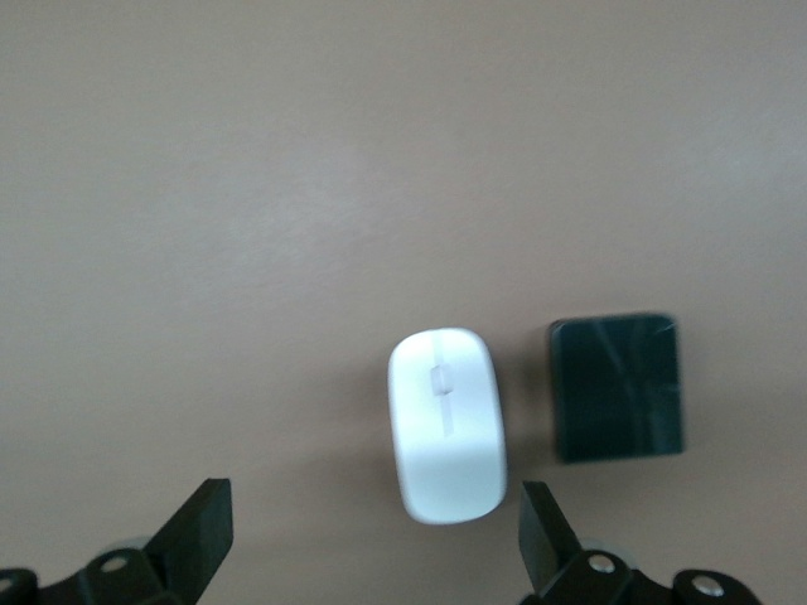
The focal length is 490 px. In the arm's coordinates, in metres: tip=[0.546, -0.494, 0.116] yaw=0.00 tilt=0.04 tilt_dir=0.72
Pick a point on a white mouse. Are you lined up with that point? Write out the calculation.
White mouse: pixel (444, 393)
Going straight down, the gripper lands at: (384, 398)
Gap right in the picture ≈ 0.034 m
Gap up in the picture ≈ 0.006 m
Picture right, in the arm's axes = (cos(yaw), sin(yaw)) = (cos(0.00), sin(0.00)) = (1.000, 0.000)
Picture up, in the arm's axes = (-sin(yaw), cos(yaw)) = (0.000, 1.000)
Move = gap right × picture right + gap up × picture up = 0.034 × (1.000, 0.000) + 0.006 × (0.000, 1.000) = (0.034, 0.006) m
Goal = tip + move = (0.546, -0.494) + (0.034, 0.006) = (0.580, -0.488) m
Length of the move = √(0.034² + 0.006²) = 0.035 m
Lined up (within 0.02 m)? 0.035 ≥ 0.02, so no
